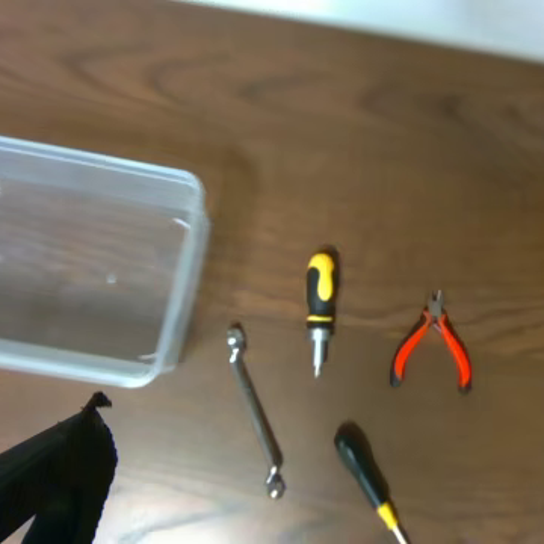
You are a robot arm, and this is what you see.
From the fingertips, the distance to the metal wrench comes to 41.3 centimeters.
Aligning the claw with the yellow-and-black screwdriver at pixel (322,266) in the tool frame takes 2.3 centimeters to the left and 12.8 centimeters down.
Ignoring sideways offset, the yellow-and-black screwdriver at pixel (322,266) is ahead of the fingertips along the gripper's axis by 37.2 centimeters.
